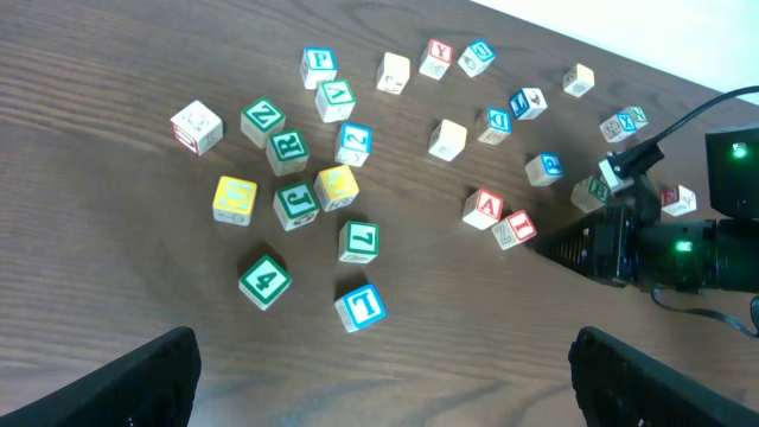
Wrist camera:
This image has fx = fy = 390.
To increase the gap between the cream fish block at (448, 135) and the cube at (235, 190) by moving only the cream fish block at (448, 135), do I sweep it left or right in the image?
right
Because of the cube at (235, 190), which side of the frame is the safe lane, right or left?
right
